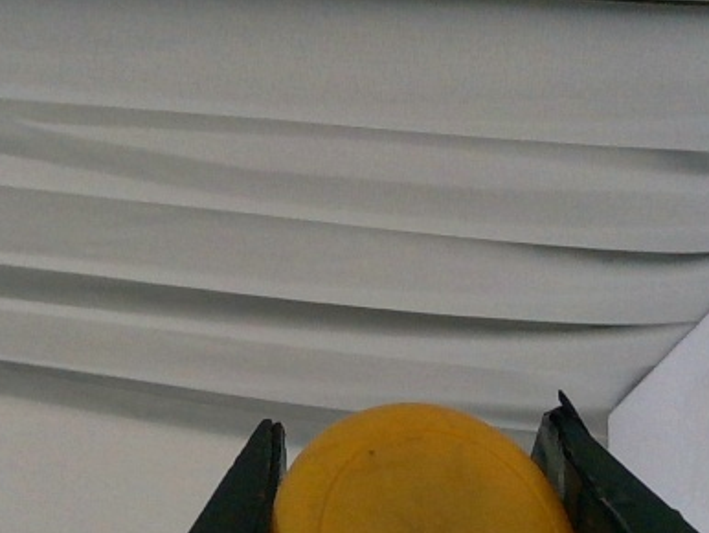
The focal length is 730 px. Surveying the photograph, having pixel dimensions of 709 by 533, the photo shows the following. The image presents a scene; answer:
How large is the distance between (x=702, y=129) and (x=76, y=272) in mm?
456

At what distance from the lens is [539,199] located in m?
0.475

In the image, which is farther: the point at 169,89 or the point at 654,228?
the point at 654,228

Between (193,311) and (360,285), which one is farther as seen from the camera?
(193,311)

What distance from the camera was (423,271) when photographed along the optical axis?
554mm

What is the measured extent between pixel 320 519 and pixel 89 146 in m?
0.408

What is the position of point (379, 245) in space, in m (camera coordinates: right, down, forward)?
(0.017, -0.015, 0.525)

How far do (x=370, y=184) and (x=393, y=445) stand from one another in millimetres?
385

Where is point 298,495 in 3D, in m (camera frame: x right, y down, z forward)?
(-0.006, 0.025, 0.081)

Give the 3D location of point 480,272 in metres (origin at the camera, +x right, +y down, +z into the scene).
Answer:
(0.094, 0.005, 0.556)

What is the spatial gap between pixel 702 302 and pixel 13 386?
65.3cm

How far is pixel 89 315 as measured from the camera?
2.107 feet

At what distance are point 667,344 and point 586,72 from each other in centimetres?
36.0

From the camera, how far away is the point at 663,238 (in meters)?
0.516

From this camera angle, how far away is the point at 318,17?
1.142 ft

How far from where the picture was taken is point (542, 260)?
0.543 meters

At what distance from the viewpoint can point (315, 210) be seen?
48.8 centimetres

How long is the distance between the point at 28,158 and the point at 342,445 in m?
0.433

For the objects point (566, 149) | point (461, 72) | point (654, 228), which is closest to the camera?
point (461, 72)

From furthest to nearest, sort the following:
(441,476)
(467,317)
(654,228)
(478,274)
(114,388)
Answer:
(114,388) → (467,317) → (478,274) → (654,228) → (441,476)

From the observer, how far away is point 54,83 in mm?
387

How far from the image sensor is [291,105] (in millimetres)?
389
